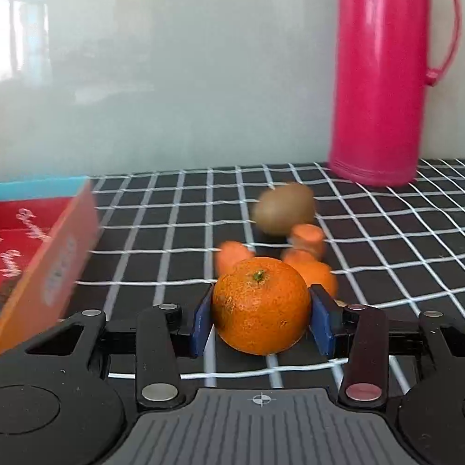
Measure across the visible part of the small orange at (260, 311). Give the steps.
Actual size: about 3.8 cm
Endpoints: (257, 354), (264, 256)
Apparent size = sqrt((264 - 257)^2 + (354 - 256)^2) = 98 px
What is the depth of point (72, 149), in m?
0.490
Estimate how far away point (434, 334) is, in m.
0.081
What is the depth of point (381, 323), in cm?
9.0
